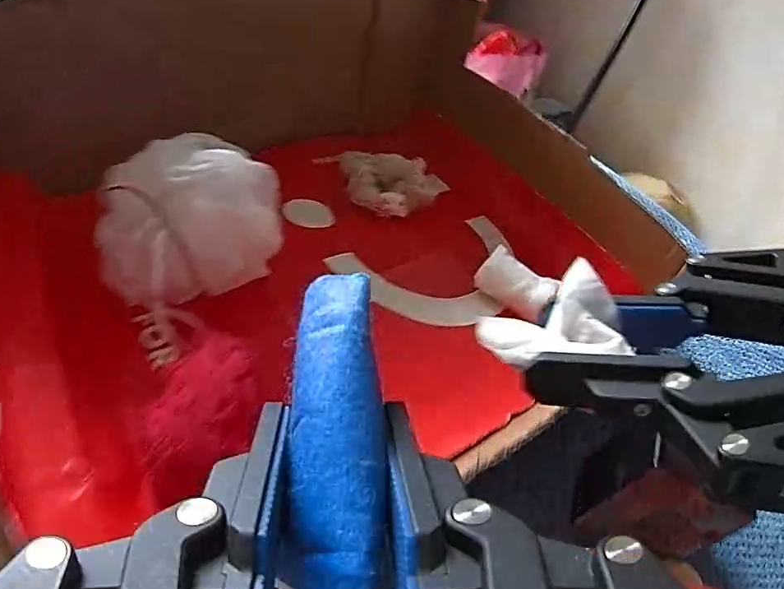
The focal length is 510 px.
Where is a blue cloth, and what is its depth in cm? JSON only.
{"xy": [333, 533], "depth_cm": 9.0}
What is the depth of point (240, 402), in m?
0.189
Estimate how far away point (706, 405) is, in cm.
10.3
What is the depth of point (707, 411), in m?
0.104
